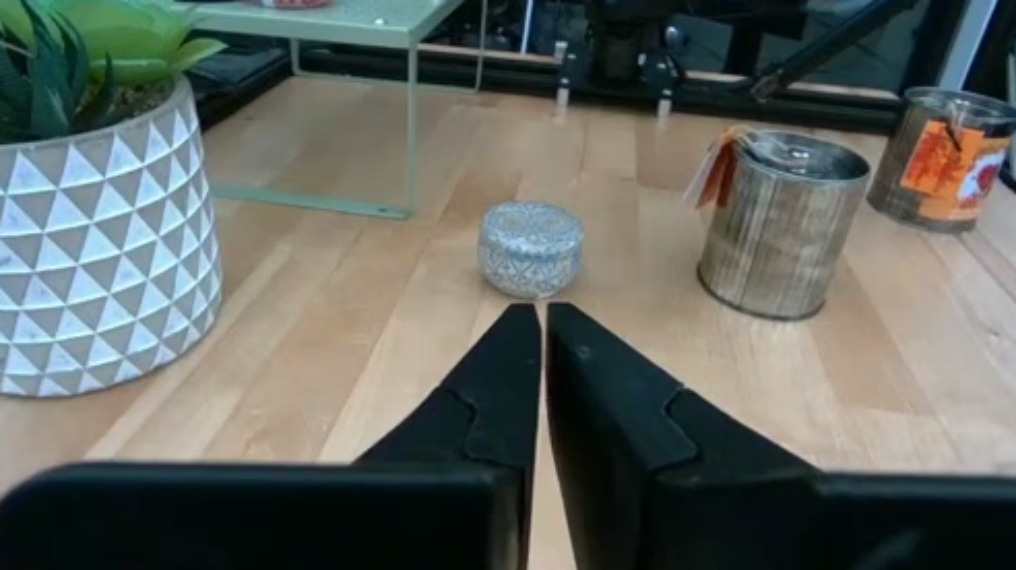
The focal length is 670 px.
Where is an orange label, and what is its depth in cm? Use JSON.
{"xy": [953, 168], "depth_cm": 46.5}
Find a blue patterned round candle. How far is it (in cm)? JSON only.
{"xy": [531, 236], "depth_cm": 37.8}
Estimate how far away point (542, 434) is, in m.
0.280
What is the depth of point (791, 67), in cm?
66.5
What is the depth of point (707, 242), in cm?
41.0
